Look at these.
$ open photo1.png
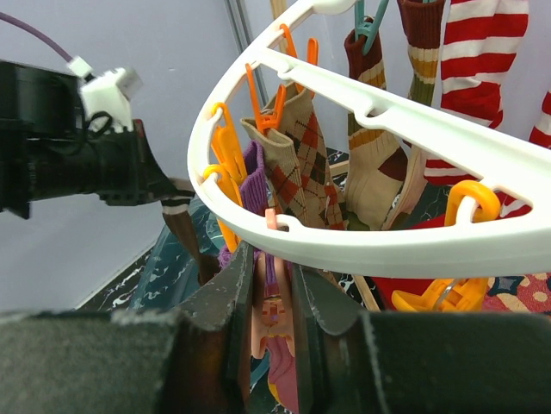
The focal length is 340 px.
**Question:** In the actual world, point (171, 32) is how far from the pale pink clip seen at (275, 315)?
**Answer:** 27.2 in

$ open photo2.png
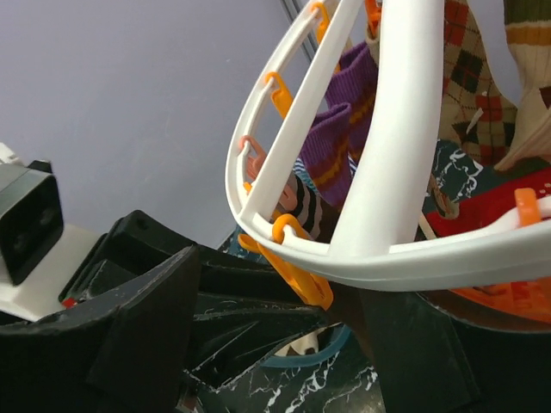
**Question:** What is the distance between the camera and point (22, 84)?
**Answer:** 21.0 in

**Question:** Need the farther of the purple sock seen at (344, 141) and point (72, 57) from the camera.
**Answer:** point (72, 57)

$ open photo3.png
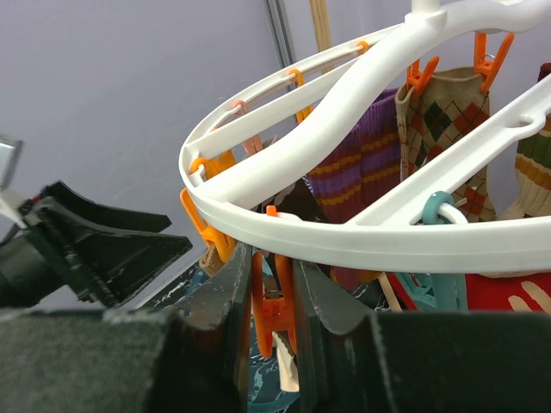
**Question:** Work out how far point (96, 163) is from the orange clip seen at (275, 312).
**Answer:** 24.0 in

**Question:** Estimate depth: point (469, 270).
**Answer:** 3.8 in

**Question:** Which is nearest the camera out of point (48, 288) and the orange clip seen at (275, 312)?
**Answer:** the orange clip seen at (275, 312)

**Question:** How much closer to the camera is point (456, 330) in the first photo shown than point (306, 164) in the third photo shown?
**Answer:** 5.3 in

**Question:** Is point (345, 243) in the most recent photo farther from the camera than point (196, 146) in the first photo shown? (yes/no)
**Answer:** no

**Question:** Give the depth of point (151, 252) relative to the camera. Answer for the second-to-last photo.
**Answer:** 7.5 in

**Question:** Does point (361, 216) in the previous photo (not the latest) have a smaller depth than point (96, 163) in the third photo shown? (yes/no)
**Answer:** yes

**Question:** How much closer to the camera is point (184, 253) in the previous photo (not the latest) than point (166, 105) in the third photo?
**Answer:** 21.1 in

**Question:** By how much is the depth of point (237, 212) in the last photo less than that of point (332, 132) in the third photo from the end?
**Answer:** 26.5 in

